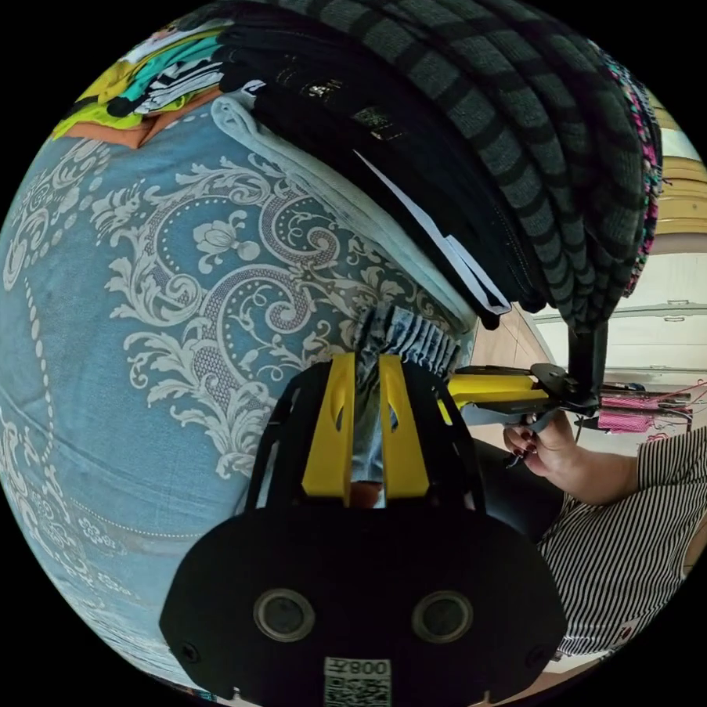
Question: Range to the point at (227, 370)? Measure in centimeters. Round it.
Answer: 17 cm

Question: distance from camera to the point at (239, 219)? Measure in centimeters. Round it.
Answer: 17 cm

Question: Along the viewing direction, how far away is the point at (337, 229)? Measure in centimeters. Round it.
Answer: 21 cm

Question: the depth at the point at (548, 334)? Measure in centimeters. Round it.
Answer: 167 cm

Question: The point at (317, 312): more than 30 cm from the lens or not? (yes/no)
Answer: no

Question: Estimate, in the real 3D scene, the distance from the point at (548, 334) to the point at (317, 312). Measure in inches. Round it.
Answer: 97 in

